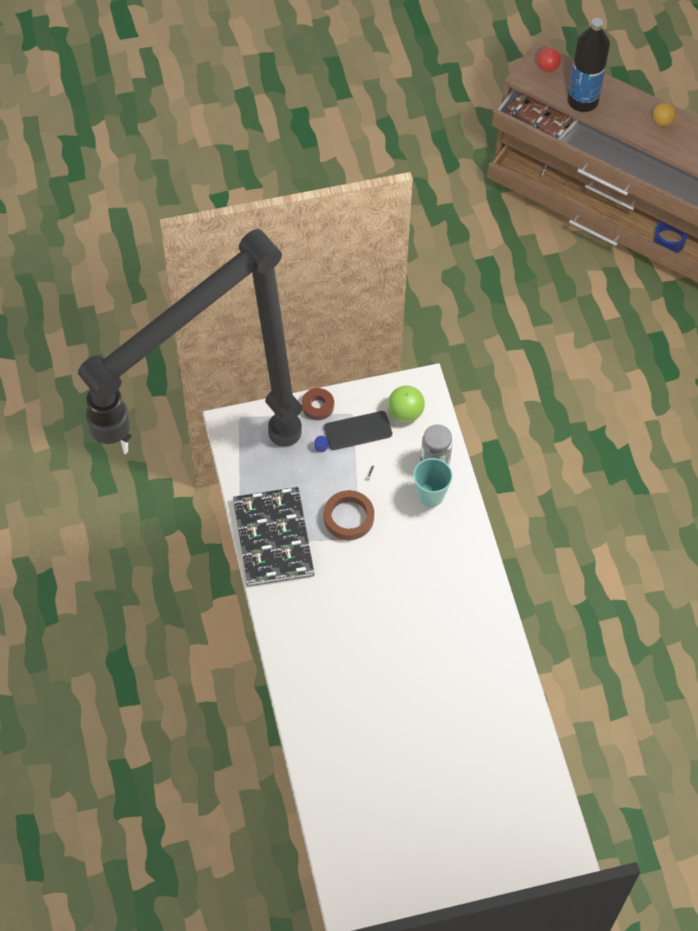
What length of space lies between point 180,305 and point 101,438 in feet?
1.027

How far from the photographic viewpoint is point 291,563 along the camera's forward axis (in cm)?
378.5

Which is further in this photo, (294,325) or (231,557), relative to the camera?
(231,557)

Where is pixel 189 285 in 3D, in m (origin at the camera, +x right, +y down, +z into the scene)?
(-0.362, -0.409, 4.110)

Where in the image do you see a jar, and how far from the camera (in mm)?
(436, 444), 3817 mm

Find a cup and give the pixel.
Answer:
(432, 481)

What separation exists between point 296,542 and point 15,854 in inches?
48.38

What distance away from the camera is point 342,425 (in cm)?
395.7

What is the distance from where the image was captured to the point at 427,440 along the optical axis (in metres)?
3.821

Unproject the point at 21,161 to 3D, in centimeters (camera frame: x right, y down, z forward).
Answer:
(-98.9, -91.8, 547.3)

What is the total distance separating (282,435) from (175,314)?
67.5 centimetres

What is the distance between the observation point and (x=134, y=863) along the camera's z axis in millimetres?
4425

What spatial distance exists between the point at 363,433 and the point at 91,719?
3.902ft

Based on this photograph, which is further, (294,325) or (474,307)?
(474,307)

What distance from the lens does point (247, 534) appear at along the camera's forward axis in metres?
3.817

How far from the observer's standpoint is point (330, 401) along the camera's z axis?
13.036ft

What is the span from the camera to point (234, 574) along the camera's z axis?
4.808 metres

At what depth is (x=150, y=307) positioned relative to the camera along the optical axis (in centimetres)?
521.9

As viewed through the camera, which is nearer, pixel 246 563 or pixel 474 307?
pixel 246 563
